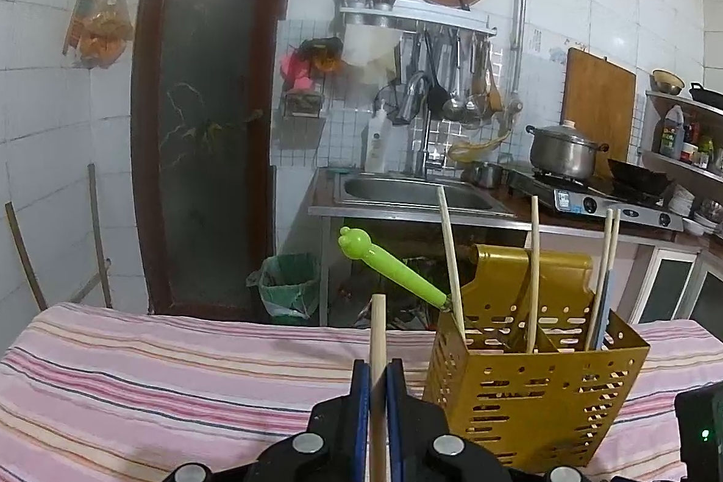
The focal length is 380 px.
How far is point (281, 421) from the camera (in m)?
0.296
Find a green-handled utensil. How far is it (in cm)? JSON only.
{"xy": [395, 272], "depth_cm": 23.3}
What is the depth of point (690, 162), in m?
1.299
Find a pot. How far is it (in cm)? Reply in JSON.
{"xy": [563, 150], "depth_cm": 109.1}
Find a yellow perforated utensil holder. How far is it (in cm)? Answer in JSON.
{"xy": [536, 397], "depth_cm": 22.4}
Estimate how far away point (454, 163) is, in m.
1.402
